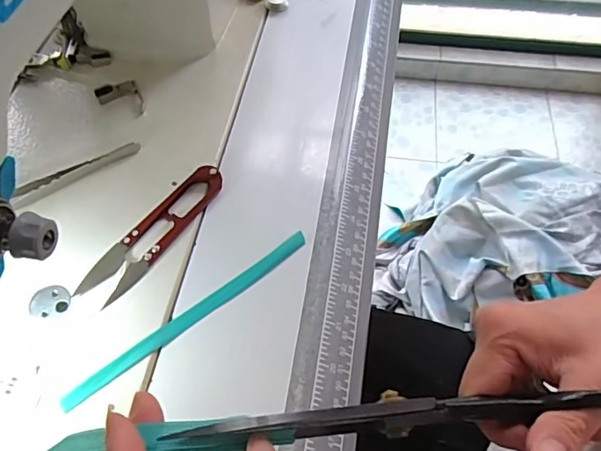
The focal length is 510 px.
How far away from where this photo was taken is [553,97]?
4.925 ft

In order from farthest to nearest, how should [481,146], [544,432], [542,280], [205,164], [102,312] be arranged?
[481,146] → [542,280] → [205,164] → [102,312] → [544,432]

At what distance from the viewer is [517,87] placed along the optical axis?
1.499 m

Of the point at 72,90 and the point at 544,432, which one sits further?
the point at 72,90

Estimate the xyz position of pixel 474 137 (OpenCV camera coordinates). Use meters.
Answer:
(0.462, -0.238, 1.409)

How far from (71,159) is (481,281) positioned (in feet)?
2.836

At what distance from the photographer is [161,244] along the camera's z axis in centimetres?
31.9

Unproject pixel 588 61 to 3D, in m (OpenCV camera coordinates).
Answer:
(0.781, -0.449, 1.447)

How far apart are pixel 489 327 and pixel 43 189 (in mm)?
291

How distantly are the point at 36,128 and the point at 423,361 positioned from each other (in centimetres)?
43.3

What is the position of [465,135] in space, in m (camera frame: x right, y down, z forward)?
(0.437, -0.242, 1.403)

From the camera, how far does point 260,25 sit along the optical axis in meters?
0.443

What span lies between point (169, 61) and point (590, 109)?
141.9cm

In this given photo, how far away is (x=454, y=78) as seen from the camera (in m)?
1.499

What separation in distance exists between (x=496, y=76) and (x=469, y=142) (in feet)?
0.813

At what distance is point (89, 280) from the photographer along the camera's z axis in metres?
0.307

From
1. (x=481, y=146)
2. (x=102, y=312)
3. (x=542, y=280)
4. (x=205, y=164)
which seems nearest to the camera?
(x=102, y=312)

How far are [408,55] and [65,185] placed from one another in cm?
130.4

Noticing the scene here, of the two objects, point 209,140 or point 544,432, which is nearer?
point 544,432

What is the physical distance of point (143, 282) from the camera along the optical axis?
1.016 ft

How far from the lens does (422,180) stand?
1.290m

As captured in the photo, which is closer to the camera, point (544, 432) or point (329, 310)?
point (544, 432)

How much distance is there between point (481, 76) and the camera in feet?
4.882
